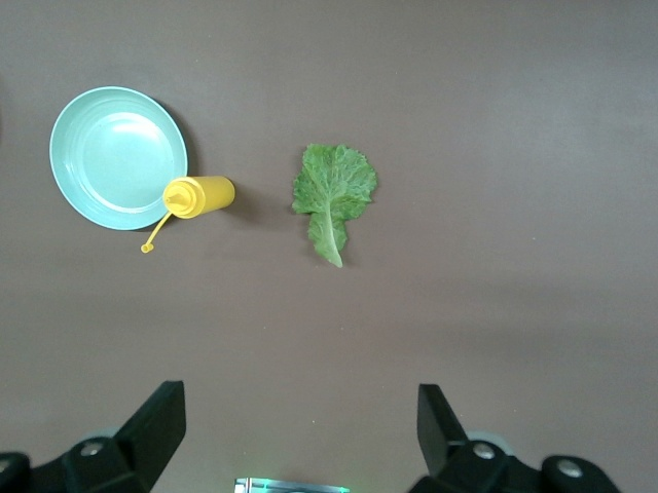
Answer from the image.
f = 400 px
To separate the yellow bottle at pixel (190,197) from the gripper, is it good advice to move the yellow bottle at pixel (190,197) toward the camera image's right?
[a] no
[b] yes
[a] no
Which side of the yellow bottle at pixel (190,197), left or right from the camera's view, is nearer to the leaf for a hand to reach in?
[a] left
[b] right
[b] right
